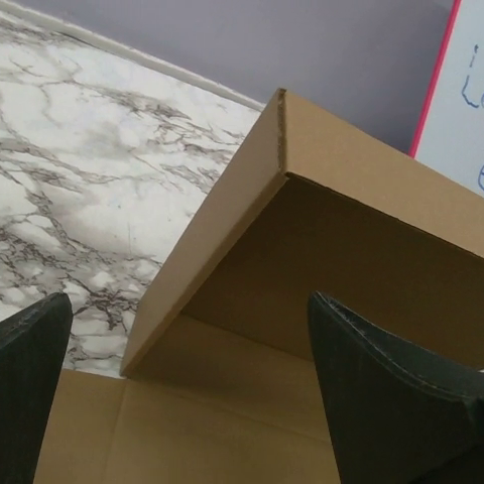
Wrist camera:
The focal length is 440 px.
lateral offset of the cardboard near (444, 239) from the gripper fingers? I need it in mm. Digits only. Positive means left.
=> -96
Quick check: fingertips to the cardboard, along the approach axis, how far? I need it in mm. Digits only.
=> 25
